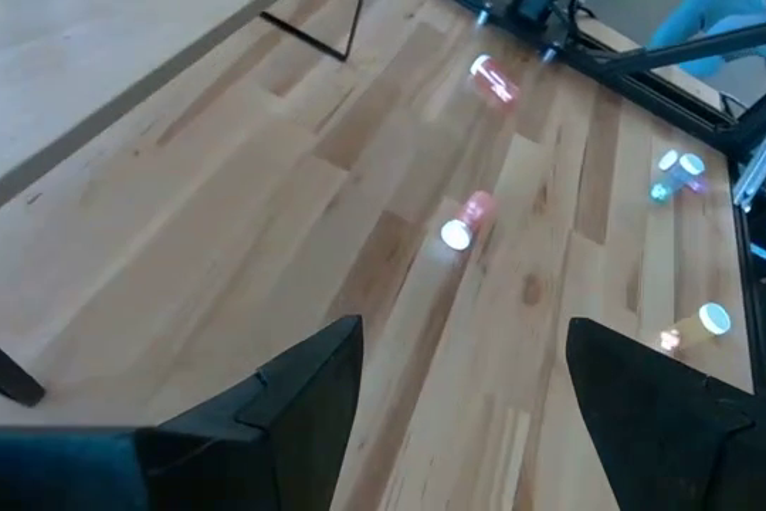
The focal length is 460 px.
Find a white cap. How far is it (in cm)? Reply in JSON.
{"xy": [711, 312], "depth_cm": 39.3}
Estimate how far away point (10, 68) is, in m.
0.187
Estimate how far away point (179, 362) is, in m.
0.286
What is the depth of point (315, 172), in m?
0.400
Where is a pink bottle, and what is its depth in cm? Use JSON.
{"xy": [460, 229], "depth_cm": 41.8}
